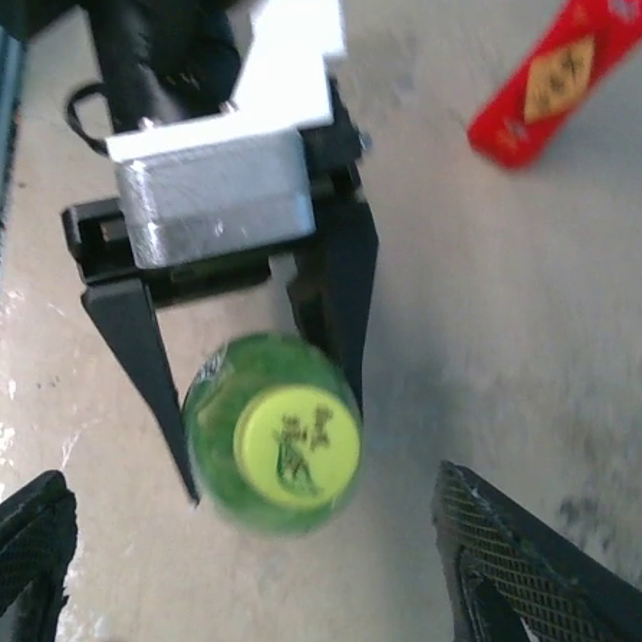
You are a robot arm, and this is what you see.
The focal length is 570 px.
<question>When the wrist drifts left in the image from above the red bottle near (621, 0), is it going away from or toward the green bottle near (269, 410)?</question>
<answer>toward</answer>
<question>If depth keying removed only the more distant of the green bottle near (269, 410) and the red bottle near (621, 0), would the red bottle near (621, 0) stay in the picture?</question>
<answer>no</answer>
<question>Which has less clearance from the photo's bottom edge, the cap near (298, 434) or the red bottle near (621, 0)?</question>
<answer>the cap</answer>
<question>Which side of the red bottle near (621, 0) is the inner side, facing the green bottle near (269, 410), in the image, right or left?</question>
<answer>left</answer>
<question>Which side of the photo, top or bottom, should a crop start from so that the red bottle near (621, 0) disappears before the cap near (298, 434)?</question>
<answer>top</answer>
